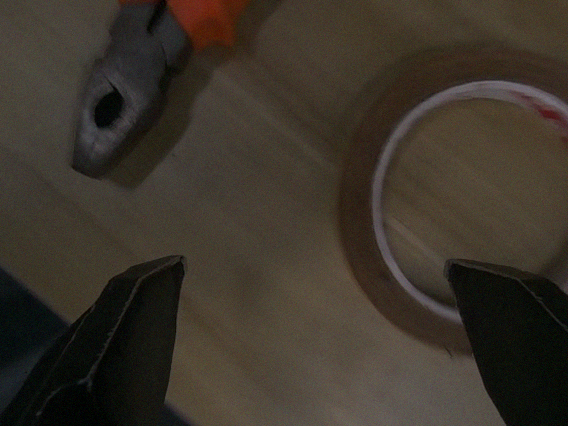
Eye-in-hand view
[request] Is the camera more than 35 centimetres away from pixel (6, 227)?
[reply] no
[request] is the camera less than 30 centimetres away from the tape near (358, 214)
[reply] yes
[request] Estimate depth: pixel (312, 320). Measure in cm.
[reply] 17.3 centimetres
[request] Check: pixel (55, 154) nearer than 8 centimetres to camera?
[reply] no
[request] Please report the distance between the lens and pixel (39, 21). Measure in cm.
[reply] 17.4 centimetres
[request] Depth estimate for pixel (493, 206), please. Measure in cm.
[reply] 17.0 centimetres
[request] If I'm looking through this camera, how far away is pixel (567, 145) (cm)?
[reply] 17.1 centimetres
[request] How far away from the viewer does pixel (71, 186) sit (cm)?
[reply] 17.4 centimetres
